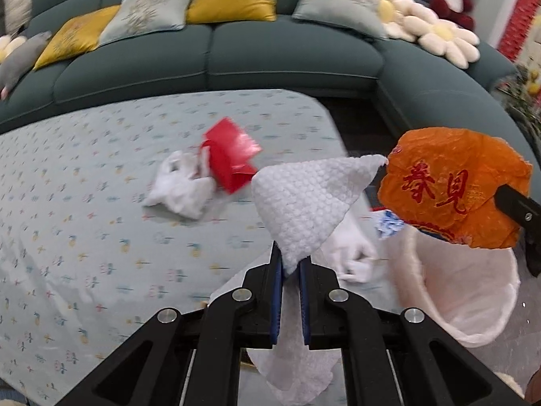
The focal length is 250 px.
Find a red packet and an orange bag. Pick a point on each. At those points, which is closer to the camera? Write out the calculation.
Red packet: pixel (230, 145), depth ≈ 31.6 cm
Orange bag: pixel (443, 179), depth ≈ 15.8 cm
Comparison: 15.8 < 31.6
Answer: orange bag
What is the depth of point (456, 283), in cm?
38.9
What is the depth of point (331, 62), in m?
0.840
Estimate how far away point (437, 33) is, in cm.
103.4
